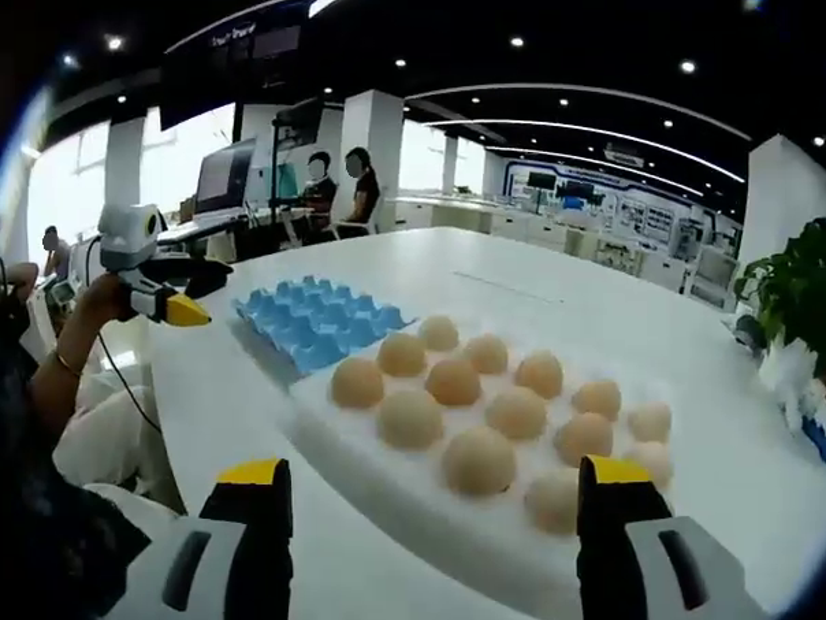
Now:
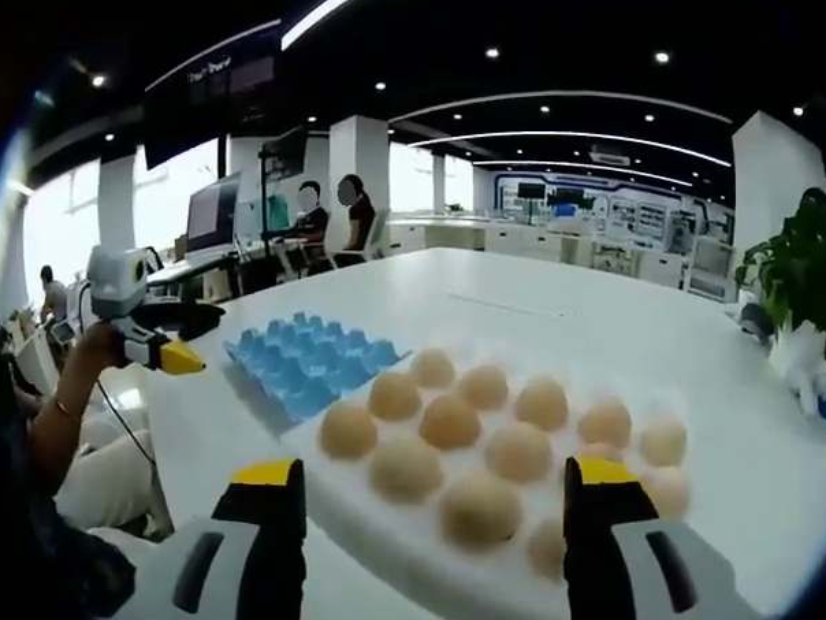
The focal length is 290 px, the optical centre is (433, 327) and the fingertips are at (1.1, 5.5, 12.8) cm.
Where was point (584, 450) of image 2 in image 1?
[577, 420]
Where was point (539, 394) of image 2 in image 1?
[537, 367]
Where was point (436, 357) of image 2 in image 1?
[442, 324]
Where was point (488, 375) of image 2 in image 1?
[491, 345]
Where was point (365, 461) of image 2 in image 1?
[373, 411]
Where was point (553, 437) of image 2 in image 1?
[548, 405]
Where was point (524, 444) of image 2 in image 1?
[522, 408]
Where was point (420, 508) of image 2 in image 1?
[423, 456]
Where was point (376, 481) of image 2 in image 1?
[382, 430]
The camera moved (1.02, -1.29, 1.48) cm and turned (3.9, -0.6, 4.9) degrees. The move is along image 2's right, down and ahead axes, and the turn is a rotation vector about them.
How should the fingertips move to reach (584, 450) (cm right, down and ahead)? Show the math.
Match in image 1: (577, 420)
Lens distortion: too large to triangulate
Depth ≈ 15.5 cm
Right of the camera ≈ 9.6 cm
Down from the camera ≈ 7.9 cm
Offset = (right, down, depth) - fingertips = (9.6, 7.9, 15.5) - (1.1, 5.5, 12.8) = (8.5, 2.4, 2.7) cm
Between the fingers? no
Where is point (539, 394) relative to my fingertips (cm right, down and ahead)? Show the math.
Match in image 1: (537, 367)
Lens distortion: too large to triangulate
Depth ≈ 20.8 cm
Right of the camera ≈ 8.1 cm
Down from the camera ≈ 5.2 cm
Offset = (right, down, depth) - fingertips = (8.1, 5.2, 20.8) - (1.1, 5.5, 12.8) = (7.0, -0.3, 8.0) cm
Between the fingers? no
